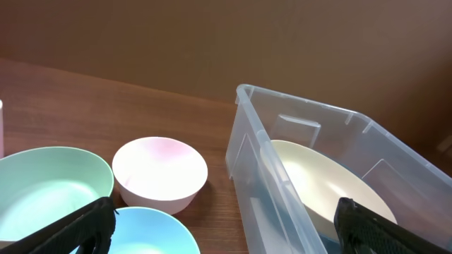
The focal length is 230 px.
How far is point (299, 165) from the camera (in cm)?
41.8
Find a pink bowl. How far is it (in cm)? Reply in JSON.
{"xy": [159, 166], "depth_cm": 34.4}
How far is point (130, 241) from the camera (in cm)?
23.8
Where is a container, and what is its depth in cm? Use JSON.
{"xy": [277, 116], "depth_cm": 41.9}
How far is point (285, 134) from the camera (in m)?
0.436
